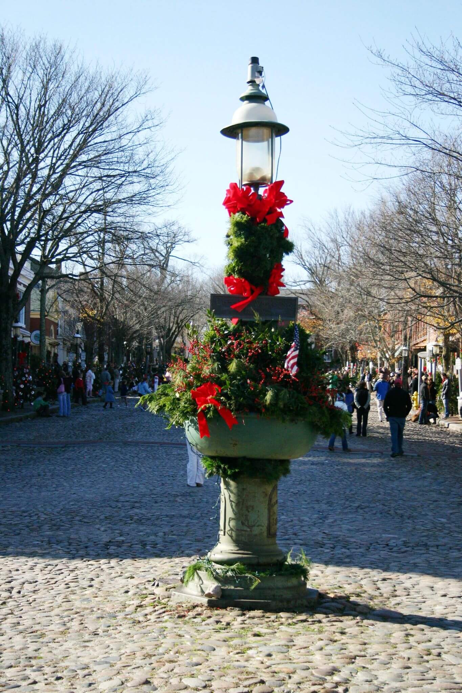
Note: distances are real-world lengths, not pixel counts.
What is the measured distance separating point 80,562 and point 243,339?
2686 mm

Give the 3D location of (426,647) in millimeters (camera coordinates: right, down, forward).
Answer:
(1120, 1725, 4684)

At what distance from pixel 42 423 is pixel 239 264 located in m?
21.8

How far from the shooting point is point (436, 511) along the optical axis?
10.2 metres

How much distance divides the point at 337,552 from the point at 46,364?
3837cm

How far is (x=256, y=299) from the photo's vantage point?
5859 millimetres

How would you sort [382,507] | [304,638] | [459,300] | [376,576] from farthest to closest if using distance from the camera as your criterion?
[459,300] → [382,507] → [376,576] → [304,638]

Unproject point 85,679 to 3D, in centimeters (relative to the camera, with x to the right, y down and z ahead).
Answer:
(-73, 166, 407)

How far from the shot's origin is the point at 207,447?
560 centimetres

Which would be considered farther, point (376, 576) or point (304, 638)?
point (376, 576)

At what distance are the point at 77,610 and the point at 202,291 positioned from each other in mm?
61401

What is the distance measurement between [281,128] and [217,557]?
321cm

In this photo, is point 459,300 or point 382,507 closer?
point 382,507

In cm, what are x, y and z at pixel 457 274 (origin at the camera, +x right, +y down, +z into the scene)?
(674, -215, 2427)

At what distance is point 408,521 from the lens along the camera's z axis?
9.31m

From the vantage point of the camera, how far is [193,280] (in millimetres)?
69688

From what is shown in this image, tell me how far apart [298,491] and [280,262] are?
6389 millimetres

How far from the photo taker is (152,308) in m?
56.9

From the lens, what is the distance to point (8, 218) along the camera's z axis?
28469mm

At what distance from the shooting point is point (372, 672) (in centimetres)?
420

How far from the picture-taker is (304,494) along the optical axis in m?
11.5

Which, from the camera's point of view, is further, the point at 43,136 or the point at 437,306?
the point at 43,136

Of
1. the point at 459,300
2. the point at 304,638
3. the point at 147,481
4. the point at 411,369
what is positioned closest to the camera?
the point at 304,638
